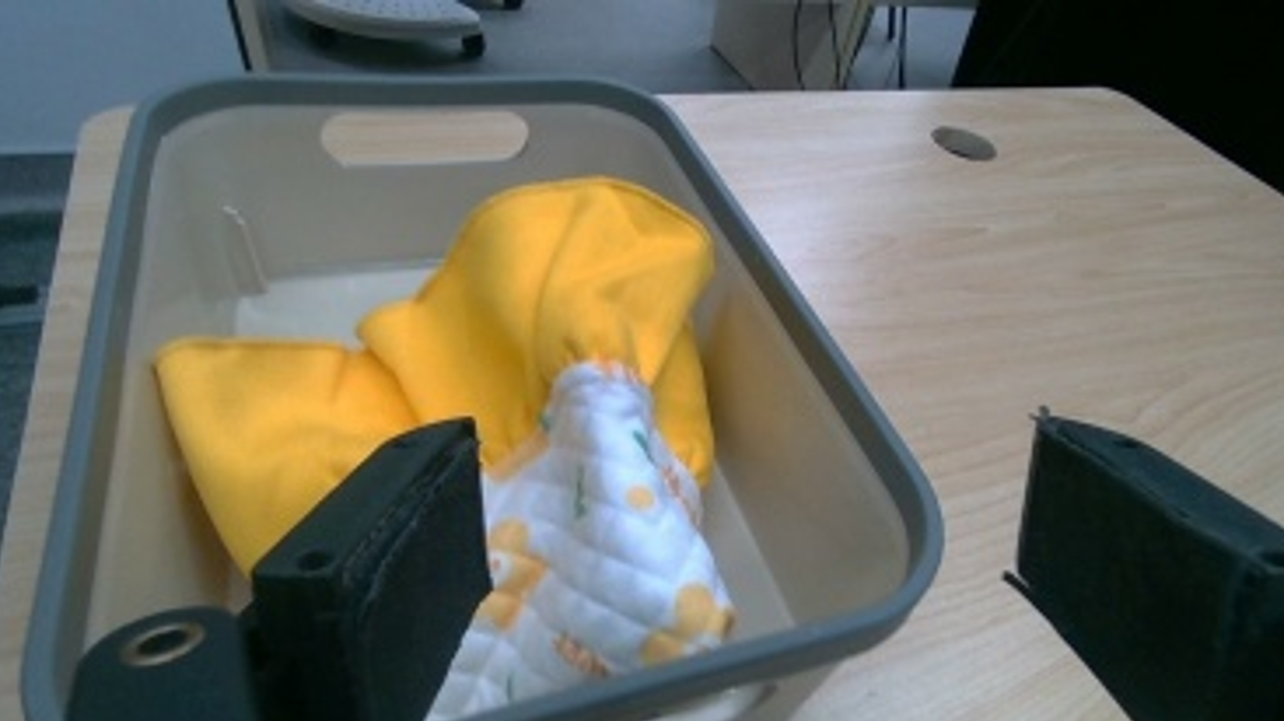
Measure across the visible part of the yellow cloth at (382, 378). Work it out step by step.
Actual size: about 14.8 cm
Edge pixels: (174, 419), (689, 319)
Size in the image = sqrt((689 - 174)^2 + (419 - 319)^2) = 525 px
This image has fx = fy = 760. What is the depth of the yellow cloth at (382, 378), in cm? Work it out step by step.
Depth = focal length * actual size / size in the image = 760 * 14.8 / 525 = 21.4 cm
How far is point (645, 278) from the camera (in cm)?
23.4
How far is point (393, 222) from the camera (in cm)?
33.6
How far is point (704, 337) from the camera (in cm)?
29.4
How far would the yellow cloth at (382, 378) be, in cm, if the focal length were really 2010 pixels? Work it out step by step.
Depth = focal length * actual size / size in the image = 2010 * 14.8 / 525 = 56.7 cm
